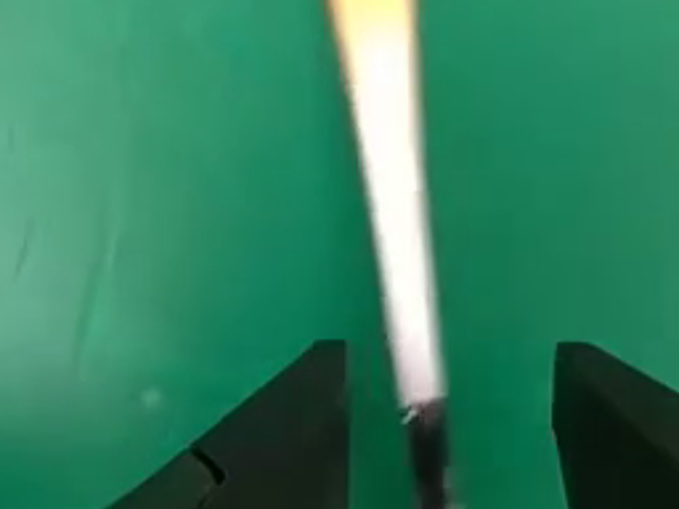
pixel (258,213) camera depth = 11.4 cm.
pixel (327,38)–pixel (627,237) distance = 5.0 cm.
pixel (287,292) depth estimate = 11.3 cm.
